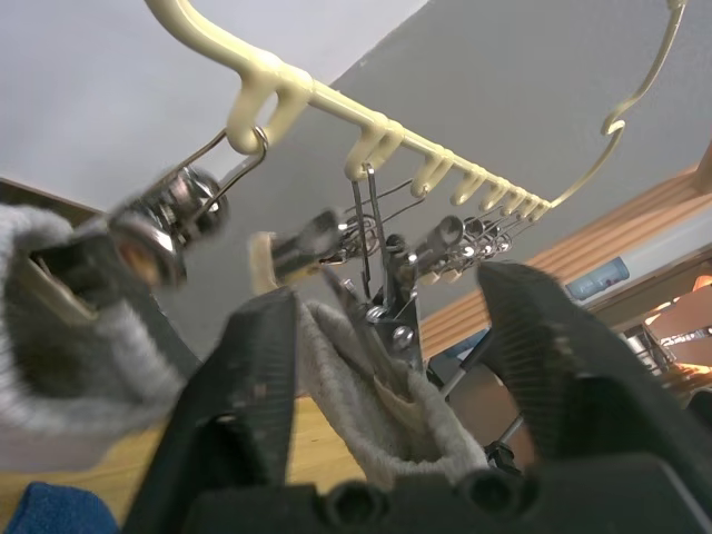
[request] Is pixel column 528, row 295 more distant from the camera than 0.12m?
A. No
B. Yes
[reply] A
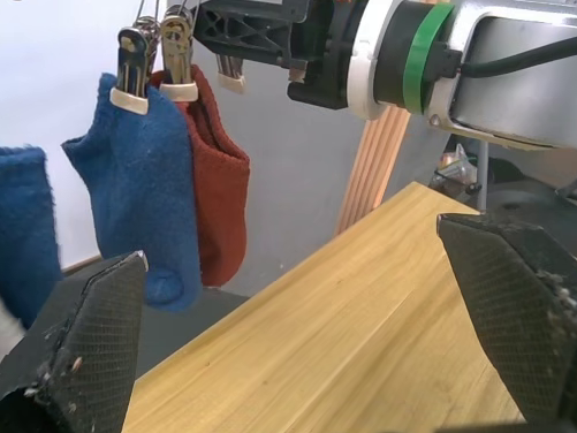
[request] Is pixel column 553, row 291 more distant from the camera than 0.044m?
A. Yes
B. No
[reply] A
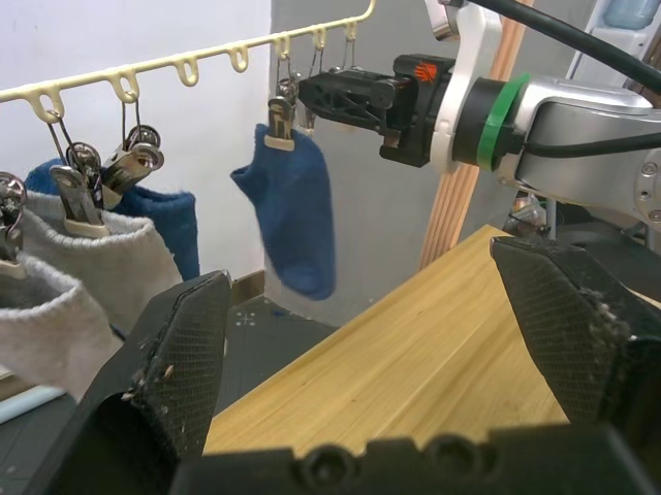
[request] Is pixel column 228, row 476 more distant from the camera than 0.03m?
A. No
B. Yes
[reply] B
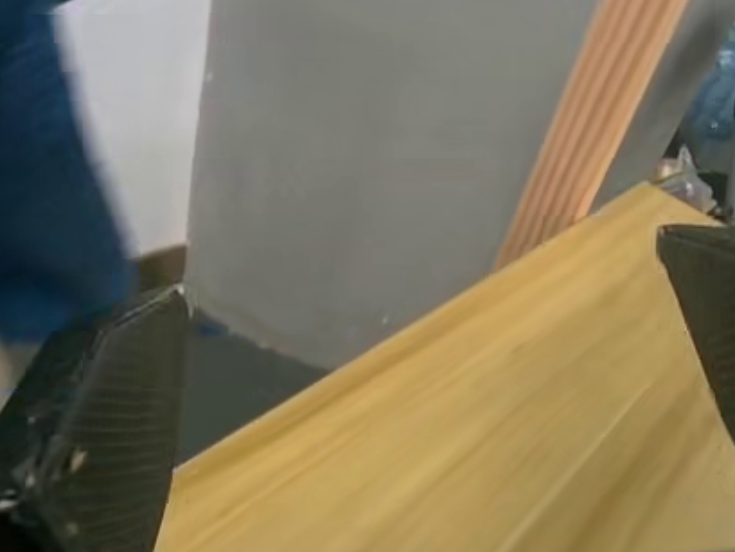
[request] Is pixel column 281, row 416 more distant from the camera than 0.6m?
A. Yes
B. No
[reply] B
